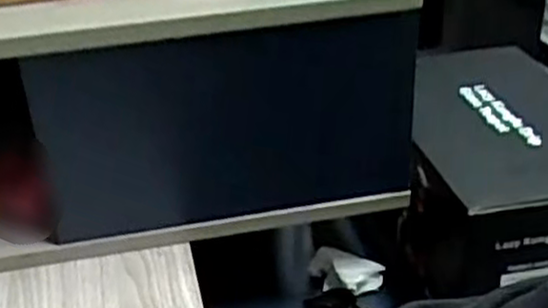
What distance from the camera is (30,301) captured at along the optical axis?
1.909ft

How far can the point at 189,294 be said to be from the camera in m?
0.585

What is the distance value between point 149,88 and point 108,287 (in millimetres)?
163

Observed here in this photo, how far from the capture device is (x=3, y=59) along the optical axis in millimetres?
536

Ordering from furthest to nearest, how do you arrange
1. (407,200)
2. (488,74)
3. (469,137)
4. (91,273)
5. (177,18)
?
1. (488,74)
2. (469,137)
3. (407,200)
4. (91,273)
5. (177,18)

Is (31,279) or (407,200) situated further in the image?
(407,200)

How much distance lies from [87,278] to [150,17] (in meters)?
0.217

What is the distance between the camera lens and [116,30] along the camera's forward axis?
1.815ft

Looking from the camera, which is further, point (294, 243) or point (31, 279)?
point (294, 243)

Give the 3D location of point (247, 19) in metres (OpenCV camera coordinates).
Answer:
(-0.020, -0.100, 0.564)

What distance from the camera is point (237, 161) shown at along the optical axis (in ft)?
2.141

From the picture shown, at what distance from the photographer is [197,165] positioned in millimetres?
654

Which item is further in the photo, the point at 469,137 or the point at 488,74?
the point at 488,74

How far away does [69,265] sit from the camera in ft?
2.032

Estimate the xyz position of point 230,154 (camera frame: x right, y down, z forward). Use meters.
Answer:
(-0.038, 0.001, 0.645)

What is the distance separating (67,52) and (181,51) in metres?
0.085

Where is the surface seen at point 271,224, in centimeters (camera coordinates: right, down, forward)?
(-0.3, 6.1, 65.4)

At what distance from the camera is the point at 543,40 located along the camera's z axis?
2400 mm

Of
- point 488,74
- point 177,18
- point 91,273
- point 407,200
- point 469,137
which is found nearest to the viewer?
point 177,18

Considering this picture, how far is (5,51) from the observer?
534 millimetres

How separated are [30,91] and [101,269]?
15.8 cm

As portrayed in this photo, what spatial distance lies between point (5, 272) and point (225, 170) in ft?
0.665

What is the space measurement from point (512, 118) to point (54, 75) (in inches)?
16.00
